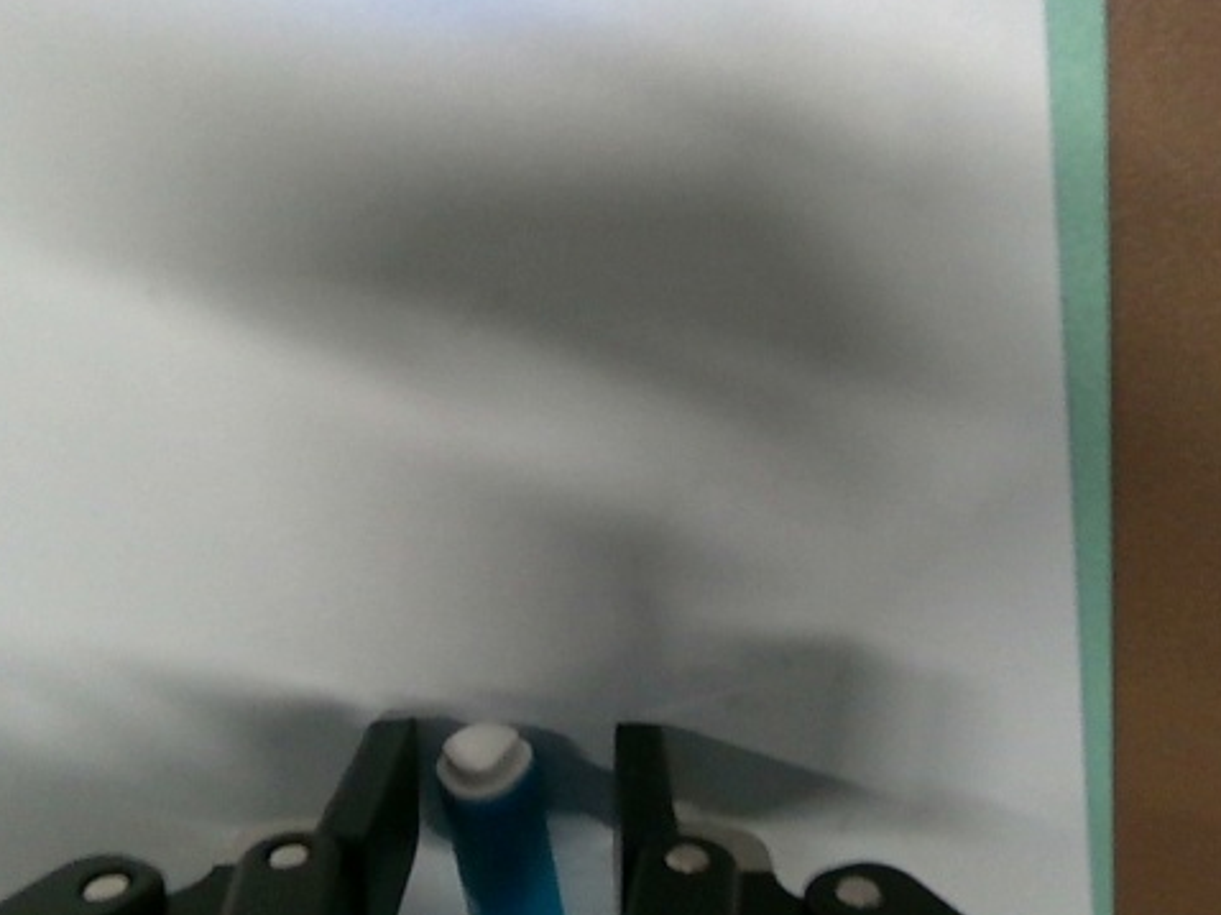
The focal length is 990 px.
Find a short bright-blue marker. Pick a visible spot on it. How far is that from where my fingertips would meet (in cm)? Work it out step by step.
Where the fingertips would meet: pixel (520, 786), depth ≈ 16.4 cm
Short bright-blue marker: pixel (519, 911), depth ≈ 15.3 cm
Forward = object depth - fingertip depth = 15.3 - 16.4 = -1.1 cm
Right of the fingertips ≈ 0.1 cm
Down from the fingertips ≈ 1.6 cm
Distance = sqrt(forward^2 + right^2 + down^2) = sqrt((-1.1)^2 + 0.1^2 + 1.6^2) = 1.9 cm
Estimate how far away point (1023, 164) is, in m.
0.129
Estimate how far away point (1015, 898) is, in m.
0.163
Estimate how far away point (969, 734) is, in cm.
15.4
